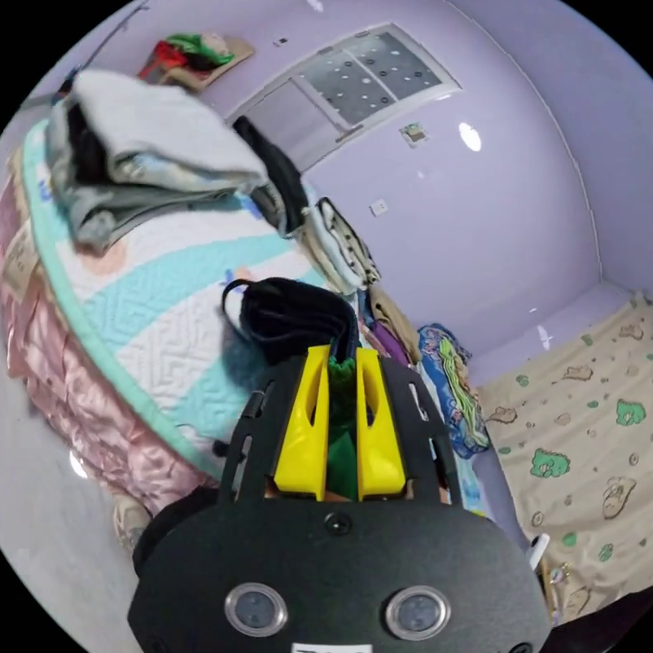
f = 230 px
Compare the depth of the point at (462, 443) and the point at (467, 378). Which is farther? The point at (467, 378)
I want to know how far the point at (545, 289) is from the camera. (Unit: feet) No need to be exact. 8 ft
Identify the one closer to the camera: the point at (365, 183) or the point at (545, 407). The point at (545, 407)
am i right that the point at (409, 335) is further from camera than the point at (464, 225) No
